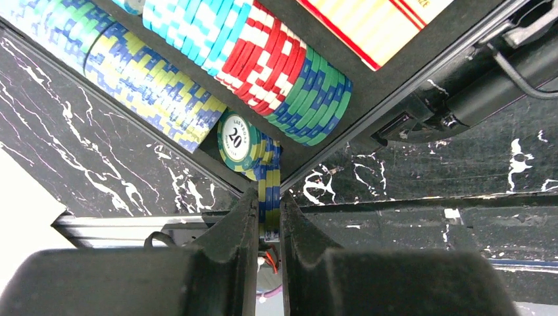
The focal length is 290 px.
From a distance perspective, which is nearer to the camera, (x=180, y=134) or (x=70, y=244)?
(x=180, y=134)

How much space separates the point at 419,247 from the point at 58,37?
0.293 metres

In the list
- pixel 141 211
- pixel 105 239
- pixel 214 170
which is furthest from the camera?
pixel 105 239

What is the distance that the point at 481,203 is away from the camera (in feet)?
0.666

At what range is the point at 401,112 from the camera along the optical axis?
0.127 metres

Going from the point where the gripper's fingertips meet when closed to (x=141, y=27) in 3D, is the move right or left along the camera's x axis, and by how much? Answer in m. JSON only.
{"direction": "left", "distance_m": 0.060}

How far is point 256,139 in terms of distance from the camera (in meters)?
0.154

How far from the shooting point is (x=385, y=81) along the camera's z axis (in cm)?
11.7

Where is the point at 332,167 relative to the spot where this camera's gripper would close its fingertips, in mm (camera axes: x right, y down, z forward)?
(48, -13, 70)

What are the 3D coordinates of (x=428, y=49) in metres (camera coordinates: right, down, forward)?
(0.057, -0.042, 0.105)

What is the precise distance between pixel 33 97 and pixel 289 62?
0.928ft

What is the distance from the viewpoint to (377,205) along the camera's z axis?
0.769 feet

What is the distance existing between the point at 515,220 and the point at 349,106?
175mm

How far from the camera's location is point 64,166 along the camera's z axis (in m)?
0.332

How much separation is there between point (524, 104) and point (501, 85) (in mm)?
40

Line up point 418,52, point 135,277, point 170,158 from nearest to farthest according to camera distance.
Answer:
point 135,277
point 418,52
point 170,158

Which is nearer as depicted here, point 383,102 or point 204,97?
point 383,102

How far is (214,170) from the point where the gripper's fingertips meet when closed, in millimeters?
50

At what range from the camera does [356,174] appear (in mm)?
217

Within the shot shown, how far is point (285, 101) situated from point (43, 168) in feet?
1.224

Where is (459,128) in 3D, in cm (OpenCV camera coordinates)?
(10.0, -1.8, 15.2)

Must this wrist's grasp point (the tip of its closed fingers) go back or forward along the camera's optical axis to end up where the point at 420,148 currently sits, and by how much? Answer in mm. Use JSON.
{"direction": "forward", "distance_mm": 39}

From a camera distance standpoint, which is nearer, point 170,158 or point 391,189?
point 391,189

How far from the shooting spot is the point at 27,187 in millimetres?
393

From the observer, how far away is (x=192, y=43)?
11.4 centimetres

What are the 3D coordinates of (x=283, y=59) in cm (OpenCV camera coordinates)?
(0.4, -4.0, 11.3)

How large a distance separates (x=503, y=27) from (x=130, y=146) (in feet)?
0.923
